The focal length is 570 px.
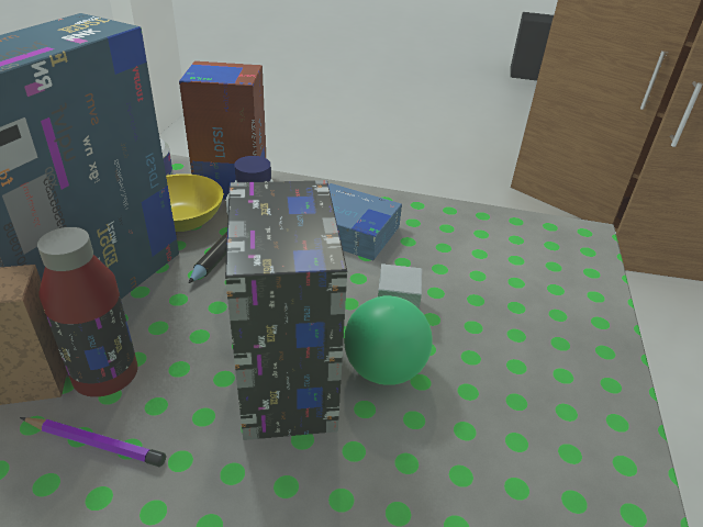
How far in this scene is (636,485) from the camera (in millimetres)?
385

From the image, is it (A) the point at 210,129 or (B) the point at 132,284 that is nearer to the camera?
(B) the point at 132,284

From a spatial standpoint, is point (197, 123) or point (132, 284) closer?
point (132, 284)

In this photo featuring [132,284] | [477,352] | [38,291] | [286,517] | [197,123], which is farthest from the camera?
[197,123]

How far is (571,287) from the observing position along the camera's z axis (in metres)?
0.550

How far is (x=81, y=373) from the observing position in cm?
40.5

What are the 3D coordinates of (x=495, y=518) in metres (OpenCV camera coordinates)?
(0.091, 0.161, 0.362)

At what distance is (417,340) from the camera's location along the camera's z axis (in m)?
0.408

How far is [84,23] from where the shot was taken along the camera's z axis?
42.6 cm

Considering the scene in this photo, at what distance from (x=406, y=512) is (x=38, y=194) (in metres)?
0.324

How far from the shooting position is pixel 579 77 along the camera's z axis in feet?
5.254

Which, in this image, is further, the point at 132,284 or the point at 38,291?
the point at 132,284

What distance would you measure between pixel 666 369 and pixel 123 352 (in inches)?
49.47

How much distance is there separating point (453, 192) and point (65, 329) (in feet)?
5.266

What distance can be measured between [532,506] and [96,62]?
0.421 metres

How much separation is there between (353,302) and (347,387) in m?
0.097

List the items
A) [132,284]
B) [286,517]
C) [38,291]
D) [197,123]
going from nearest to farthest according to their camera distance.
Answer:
[286,517] < [38,291] < [132,284] < [197,123]

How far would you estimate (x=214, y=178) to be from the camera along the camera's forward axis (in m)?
0.626

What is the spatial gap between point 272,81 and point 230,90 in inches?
83.18

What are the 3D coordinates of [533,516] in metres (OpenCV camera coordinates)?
(0.115, 0.161, 0.364)

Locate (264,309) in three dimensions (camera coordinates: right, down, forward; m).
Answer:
(-0.049, 0.026, 0.325)

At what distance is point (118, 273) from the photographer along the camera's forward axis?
490mm

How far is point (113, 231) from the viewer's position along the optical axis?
0.469m
